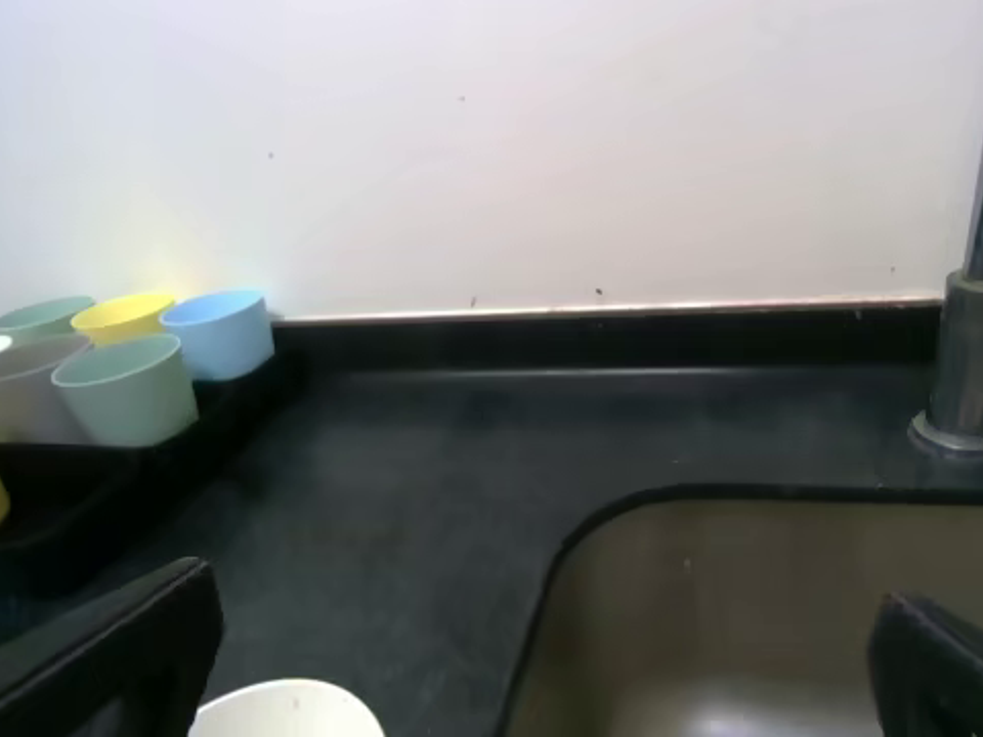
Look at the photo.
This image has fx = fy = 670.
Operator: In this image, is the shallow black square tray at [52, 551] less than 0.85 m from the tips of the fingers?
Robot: Yes.
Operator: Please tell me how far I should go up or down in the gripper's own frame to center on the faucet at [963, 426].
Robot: Down: 0.125 m.
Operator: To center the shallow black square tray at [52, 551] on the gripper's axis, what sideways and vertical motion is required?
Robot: Left: 0.261 m / down: 0.170 m.
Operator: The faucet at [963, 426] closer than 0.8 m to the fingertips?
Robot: Yes.
